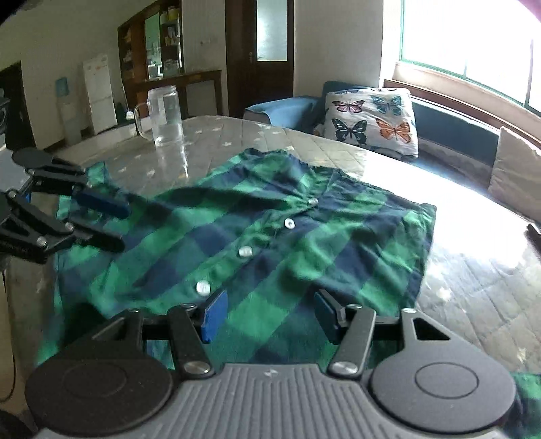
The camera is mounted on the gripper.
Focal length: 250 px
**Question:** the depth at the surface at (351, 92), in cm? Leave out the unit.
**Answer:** 145.3

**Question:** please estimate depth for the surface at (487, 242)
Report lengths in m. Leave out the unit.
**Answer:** 0.272

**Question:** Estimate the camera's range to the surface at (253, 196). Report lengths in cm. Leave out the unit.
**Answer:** 33.5

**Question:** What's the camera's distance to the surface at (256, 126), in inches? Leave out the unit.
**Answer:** 25.3

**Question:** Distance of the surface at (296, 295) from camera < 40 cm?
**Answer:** yes

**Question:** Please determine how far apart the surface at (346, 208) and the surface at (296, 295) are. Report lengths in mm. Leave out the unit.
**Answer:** 161

